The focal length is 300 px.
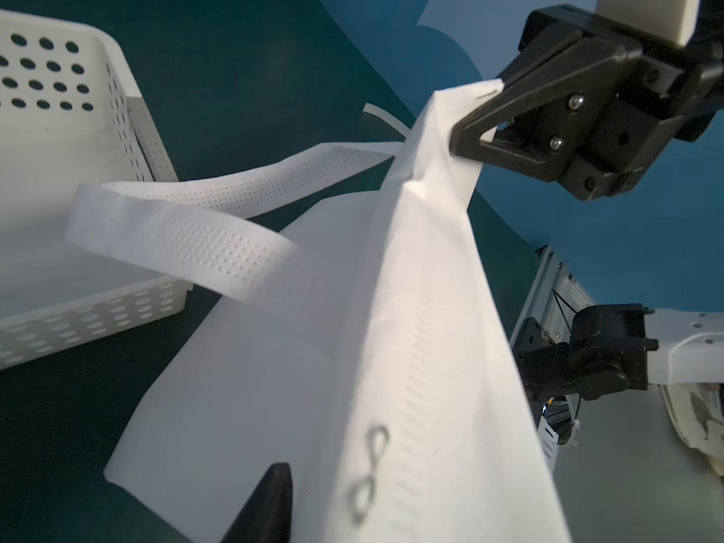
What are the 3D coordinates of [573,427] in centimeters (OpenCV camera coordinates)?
(30.6, 21.3, 44.1)

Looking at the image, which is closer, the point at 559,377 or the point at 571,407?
the point at 559,377

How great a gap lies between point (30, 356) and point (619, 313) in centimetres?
53.4

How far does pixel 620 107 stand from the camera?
165 mm

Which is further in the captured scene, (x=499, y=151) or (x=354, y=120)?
(x=354, y=120)

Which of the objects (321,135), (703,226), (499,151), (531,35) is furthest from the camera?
(703,226)

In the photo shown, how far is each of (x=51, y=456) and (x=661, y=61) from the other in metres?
0.401

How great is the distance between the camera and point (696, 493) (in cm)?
55.0

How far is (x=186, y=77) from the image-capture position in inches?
14.02

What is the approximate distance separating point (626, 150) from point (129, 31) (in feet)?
1.556

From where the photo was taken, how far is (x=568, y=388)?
1.217ft

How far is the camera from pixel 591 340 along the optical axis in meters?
0.347

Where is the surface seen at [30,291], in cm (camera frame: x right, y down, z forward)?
(-24.0, 1.3, 20.9)

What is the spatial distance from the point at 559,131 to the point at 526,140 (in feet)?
0.050

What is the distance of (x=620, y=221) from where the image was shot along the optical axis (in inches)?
21.75

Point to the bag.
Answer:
(389, 376)

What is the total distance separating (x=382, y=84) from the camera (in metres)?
0.565

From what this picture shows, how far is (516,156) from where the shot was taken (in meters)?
0.175
